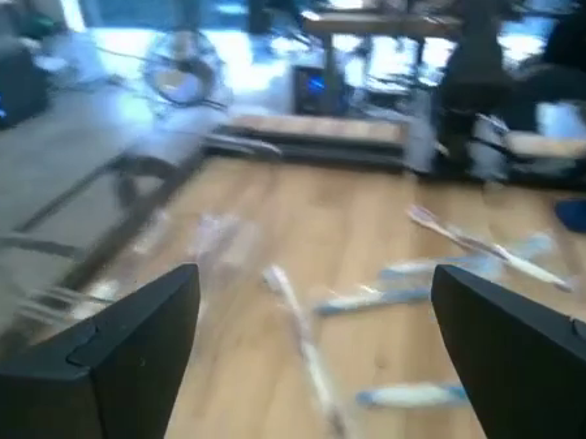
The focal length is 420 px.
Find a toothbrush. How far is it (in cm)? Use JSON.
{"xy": [419, 215], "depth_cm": 51.7}
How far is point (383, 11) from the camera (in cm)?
181.1
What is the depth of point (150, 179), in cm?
58.1
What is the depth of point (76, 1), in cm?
479.4
